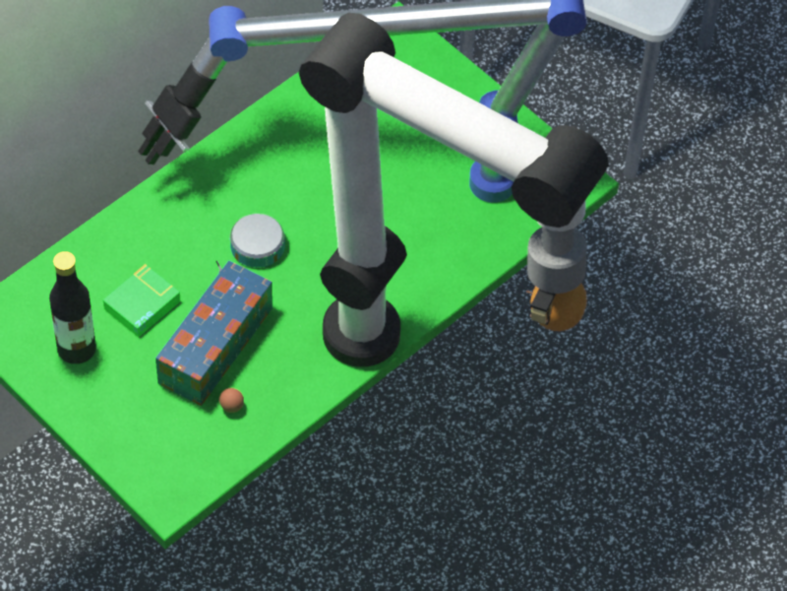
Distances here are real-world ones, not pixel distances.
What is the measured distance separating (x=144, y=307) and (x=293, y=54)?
0.828m

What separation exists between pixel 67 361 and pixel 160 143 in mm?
364

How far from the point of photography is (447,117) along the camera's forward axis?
3.246 meters

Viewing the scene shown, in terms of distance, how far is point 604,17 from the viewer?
4706mm

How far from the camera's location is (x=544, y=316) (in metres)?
3.376

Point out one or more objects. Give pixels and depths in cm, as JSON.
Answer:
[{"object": "bottle", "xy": [71, 313], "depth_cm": 366.5}, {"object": "box", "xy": [142, 300], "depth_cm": 381.4}]

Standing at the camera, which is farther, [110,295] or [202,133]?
[202,133]

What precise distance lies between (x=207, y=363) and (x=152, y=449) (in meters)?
0.150

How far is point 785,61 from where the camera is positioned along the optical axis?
524.5 centimetres

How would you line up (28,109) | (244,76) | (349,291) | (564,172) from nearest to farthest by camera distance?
(564,172) → (349,291) → (28,109) → (244,76)

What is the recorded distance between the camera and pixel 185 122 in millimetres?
3800

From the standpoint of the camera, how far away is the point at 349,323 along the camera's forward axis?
3.742 metres

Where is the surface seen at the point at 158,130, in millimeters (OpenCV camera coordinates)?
(-360, -253, 3847)

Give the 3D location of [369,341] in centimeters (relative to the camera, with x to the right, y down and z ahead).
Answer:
(-3.6, 6.9, 377.5)

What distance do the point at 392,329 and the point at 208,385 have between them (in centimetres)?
29.2

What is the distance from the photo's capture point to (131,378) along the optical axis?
12.361 ft

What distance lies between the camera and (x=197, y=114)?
149.77 inches

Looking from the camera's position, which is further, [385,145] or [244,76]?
[244,76]
